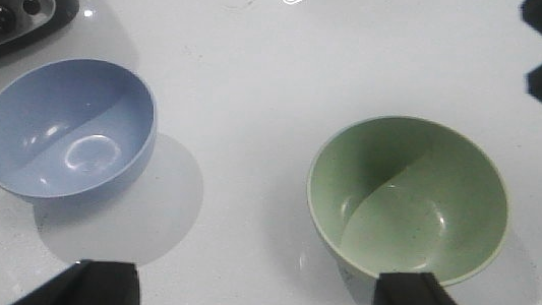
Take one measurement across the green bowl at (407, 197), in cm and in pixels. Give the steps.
Actual size ~ 13.0 cm
Edges: (307, 189), (506, 208)
Size in pixels = sqrt((506 - 307)**2 + (208 - 189)**2) = 200 px
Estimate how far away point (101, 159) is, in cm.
42.9
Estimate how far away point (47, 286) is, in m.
0.10
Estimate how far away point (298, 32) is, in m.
0.50
